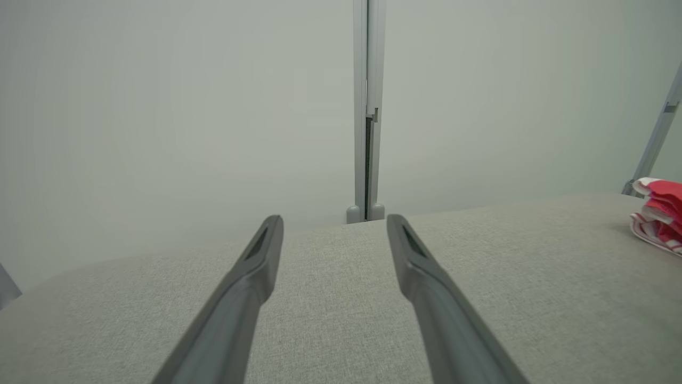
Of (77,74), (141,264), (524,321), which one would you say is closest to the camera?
(524,321)

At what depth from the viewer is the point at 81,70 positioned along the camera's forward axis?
49.2 centimetres

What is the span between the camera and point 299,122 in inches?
24.70

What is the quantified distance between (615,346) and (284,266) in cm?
32.4

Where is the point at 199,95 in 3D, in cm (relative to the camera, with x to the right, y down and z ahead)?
(-30.9, -23.6, 55.8)

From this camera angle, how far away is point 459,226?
0.40 meters

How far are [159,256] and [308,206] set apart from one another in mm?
405

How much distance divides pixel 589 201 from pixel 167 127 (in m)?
0.87

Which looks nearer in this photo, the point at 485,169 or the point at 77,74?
the point at 77,74

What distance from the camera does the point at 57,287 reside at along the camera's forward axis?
31.7cm

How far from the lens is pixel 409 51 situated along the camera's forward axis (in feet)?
1.98

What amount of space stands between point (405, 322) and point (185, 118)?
1.982 ft

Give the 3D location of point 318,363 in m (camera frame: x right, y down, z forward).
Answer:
(-0.018, 0.126, 0.204)

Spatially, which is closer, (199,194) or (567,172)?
(199,194)

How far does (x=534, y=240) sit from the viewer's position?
350mm

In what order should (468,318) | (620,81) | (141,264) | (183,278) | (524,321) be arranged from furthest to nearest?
(620,81) → (141,264) → (183,278) → (524,321) → (468,318)

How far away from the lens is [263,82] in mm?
573

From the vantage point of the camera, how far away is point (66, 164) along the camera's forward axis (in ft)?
1.83

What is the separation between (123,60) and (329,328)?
644 millimetres

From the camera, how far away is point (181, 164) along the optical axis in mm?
613

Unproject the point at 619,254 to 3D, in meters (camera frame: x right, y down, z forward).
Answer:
(0.352, 0.064, 0.313)

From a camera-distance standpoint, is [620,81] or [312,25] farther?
[620,81]

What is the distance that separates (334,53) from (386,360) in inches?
23.42
